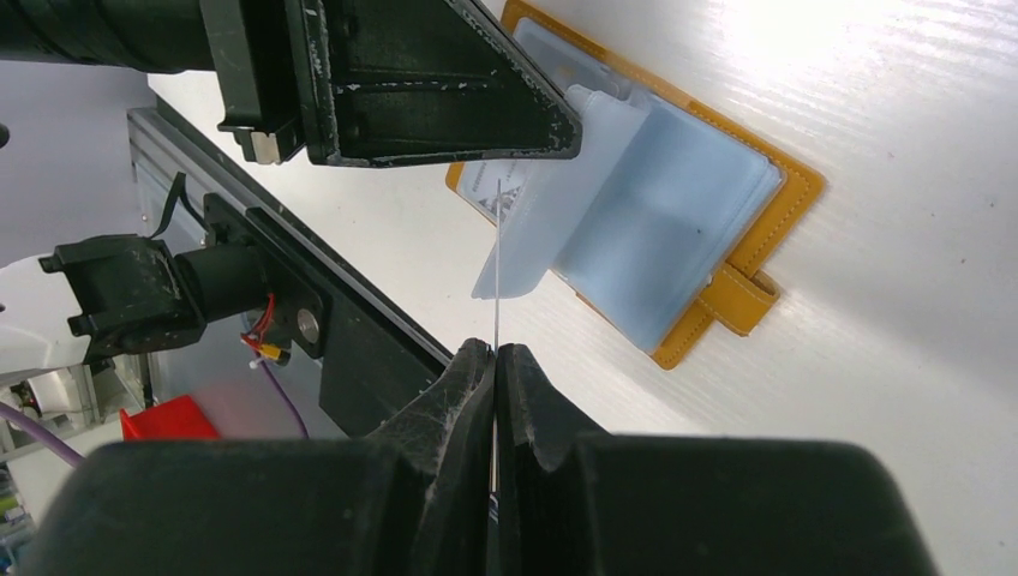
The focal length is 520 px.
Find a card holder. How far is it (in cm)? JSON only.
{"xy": [656, 219], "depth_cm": 21.7}
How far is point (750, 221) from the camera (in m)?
0.196
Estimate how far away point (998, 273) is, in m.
0.163
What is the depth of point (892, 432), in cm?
19.4
